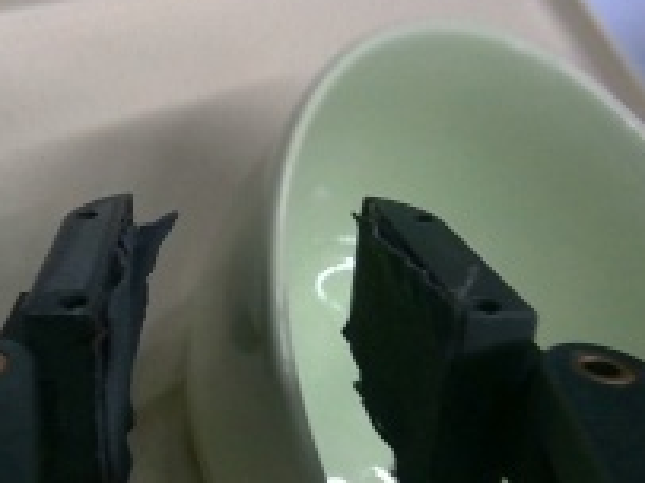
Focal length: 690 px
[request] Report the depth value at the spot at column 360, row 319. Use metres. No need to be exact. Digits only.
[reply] 0.10
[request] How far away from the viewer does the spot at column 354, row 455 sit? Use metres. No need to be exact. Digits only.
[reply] 0.17
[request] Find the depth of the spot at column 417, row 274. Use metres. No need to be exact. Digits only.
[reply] 0.09
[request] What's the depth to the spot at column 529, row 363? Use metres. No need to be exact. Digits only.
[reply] 0.08
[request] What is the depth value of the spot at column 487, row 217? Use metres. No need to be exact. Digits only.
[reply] 0.19
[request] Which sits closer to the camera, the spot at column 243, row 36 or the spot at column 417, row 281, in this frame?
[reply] spot at column 417, row 281
